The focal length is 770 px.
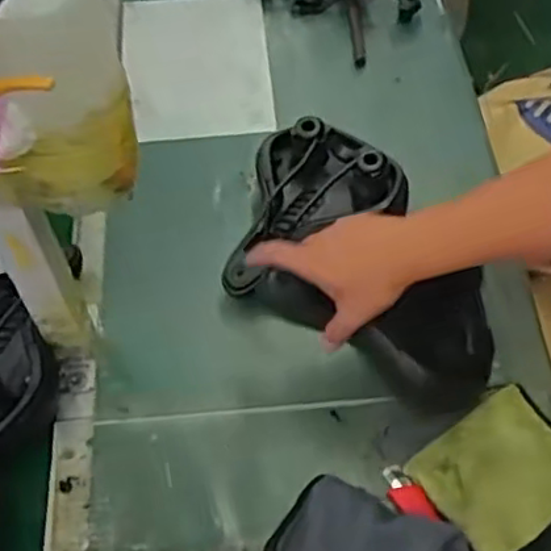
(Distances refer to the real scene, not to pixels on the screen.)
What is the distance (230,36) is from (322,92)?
16.4 cm

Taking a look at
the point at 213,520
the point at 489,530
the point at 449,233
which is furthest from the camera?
the point at 213,520

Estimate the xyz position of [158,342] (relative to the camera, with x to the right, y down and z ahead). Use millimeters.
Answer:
(-129, 74, 850)

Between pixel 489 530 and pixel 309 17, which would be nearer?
pixel 489 530

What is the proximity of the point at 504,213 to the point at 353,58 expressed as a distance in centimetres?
60.5

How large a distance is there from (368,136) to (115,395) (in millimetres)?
527

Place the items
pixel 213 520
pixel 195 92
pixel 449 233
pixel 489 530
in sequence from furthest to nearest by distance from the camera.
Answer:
pixel 195 92
pixel 213 520
pixel 489 530
pixel 449 233

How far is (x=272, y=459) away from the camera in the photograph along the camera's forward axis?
0.800 m

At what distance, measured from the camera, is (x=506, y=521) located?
709mm

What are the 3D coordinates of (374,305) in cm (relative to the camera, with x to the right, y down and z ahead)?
(8.4, 2.6, 65.6)

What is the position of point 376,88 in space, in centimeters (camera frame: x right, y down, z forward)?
(14.2, -26.1, 108.7)

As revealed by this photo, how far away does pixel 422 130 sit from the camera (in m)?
1.101

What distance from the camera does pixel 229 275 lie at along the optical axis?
85.4 centimetres

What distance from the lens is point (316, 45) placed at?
1119 mm

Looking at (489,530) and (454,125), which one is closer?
(489,530)

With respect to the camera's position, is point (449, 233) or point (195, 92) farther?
point (195, 92)

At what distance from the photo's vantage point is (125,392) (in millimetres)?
819

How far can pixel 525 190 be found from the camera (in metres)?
0.548

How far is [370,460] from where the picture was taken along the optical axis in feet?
2.519

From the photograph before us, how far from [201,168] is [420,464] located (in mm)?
477

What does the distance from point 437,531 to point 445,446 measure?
3.94 inches

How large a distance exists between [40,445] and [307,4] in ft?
2.460

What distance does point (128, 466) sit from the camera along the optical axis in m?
0.775
